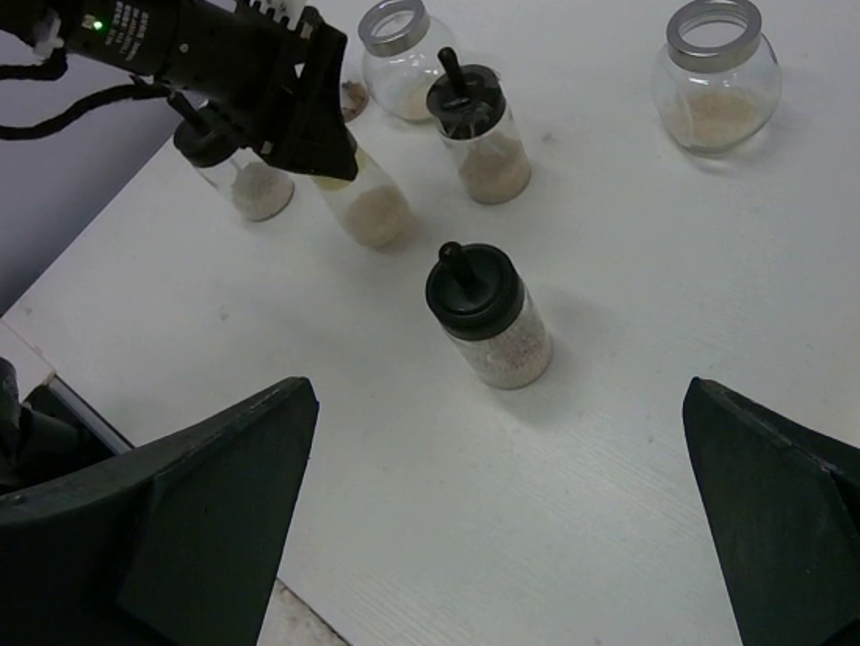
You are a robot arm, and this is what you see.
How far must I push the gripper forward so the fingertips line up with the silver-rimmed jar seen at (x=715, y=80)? About 34.5 centimeters
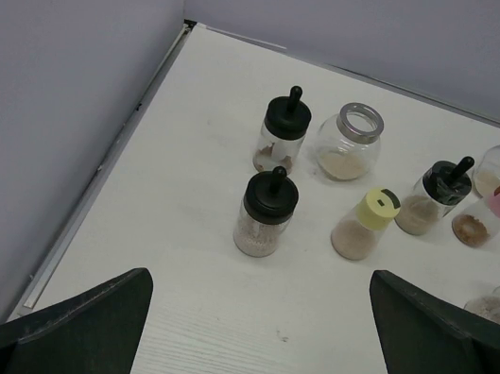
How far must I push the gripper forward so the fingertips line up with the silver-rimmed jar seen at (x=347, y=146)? About 35.5 centimeters
